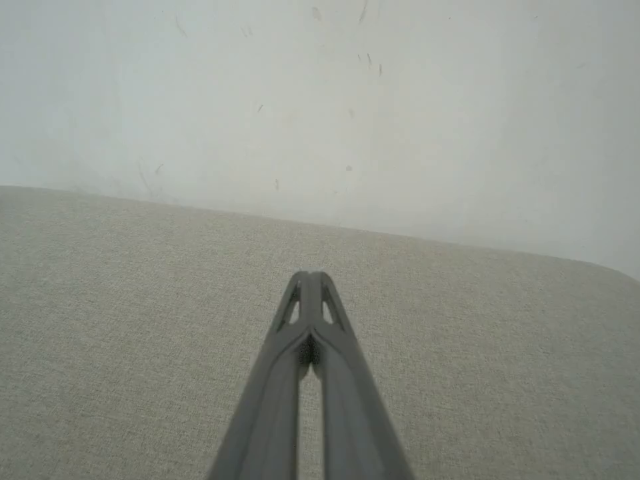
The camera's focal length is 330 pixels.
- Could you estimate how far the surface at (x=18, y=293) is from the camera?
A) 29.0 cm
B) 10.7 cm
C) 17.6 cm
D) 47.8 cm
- A
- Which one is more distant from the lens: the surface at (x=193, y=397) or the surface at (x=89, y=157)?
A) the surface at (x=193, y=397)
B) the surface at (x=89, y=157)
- B
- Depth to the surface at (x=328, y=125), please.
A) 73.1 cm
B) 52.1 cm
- B
